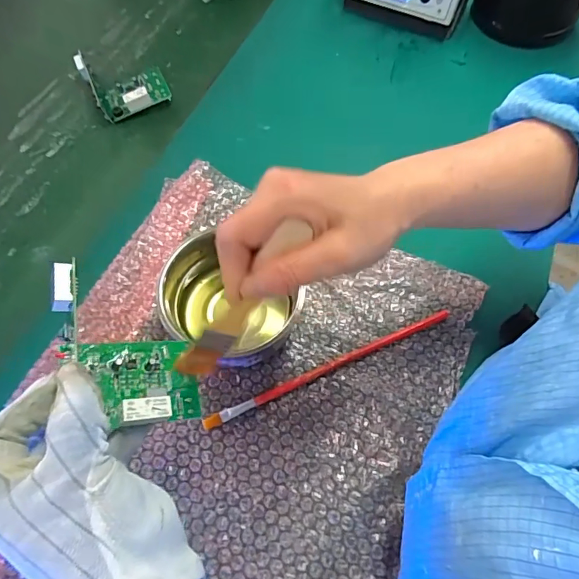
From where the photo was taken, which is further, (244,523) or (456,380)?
(456,380)

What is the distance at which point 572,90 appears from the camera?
0.288 metres

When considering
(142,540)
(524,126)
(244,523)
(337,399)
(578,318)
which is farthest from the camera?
(337,399)

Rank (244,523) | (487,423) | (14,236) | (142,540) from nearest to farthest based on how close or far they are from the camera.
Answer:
(142,540) → (487,423) → (244,523) → (14,236)

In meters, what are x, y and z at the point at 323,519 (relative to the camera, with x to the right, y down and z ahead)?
(0.027, 0.185, 0.350)

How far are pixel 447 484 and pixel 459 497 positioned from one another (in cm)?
1.9

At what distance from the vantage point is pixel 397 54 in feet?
1.956

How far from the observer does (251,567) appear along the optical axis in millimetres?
339

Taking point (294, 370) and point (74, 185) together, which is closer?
point (294, 370)

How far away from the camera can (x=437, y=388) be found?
1.319ft

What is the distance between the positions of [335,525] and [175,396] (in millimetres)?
172

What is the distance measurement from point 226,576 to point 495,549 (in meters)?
0.232

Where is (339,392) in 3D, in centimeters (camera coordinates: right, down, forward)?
(4.5, 9.3, 39.7)

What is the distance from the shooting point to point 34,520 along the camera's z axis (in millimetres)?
195

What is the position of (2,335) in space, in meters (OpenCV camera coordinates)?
(-0.275, 0.044, 0.417)

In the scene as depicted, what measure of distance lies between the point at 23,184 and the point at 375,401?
1.461 ft

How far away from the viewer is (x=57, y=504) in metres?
0.196

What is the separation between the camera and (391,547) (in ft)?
1.131

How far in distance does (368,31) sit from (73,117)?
41.2 centimetres

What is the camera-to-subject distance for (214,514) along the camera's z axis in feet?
1.165

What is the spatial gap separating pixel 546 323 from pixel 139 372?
0.819 feet

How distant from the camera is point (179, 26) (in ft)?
1.993
